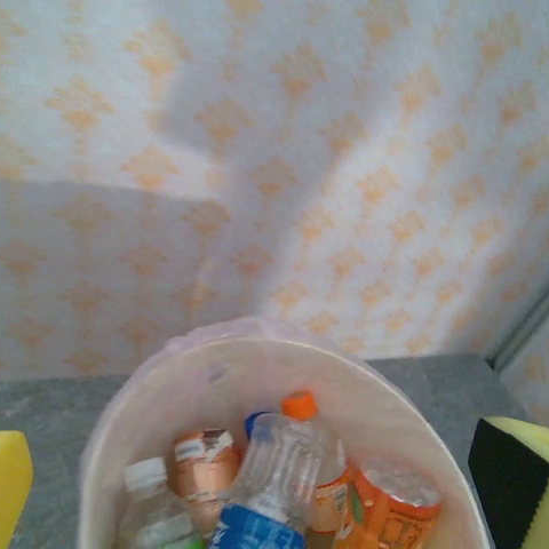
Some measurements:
Please estimate the fingertips' distance from the bin at [225, 383].
Options: 32cm | 54cm
Answer: 32cm
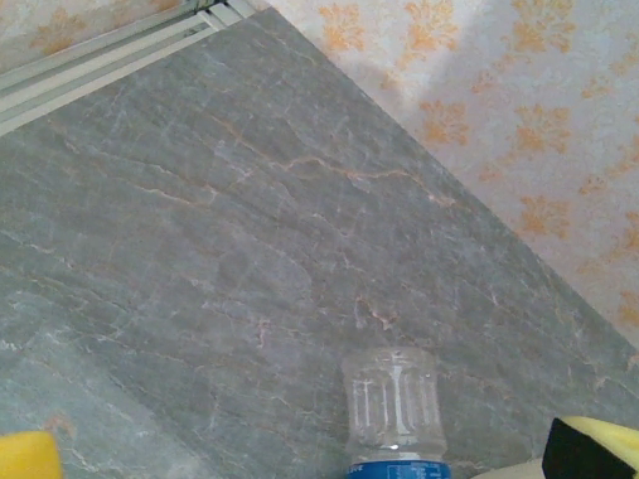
Please estimate the fingertips' distance from the blue-labelled bottle at [400, 463].
Options: 22cm | 37cm
Answer: 22cm
